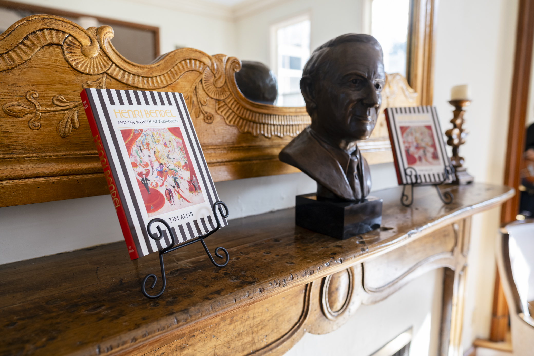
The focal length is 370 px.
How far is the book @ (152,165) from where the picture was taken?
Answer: About 59 centimetres.
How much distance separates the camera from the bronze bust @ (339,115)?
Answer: Somewhere near 80 centimetres.
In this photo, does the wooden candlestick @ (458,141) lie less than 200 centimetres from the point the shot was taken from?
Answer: Yes.
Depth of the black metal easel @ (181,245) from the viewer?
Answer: 59 centimetres, roughly.
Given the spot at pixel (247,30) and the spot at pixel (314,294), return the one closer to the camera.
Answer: It looks like the spot at pixel (314,294) is nearer.
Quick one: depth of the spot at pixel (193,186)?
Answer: It's roughly 63 centimetres from the lens.
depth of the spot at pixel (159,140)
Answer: It's about 61 centimetres away.
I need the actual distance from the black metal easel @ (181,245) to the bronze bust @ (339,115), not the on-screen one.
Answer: 43 centimetres or so.
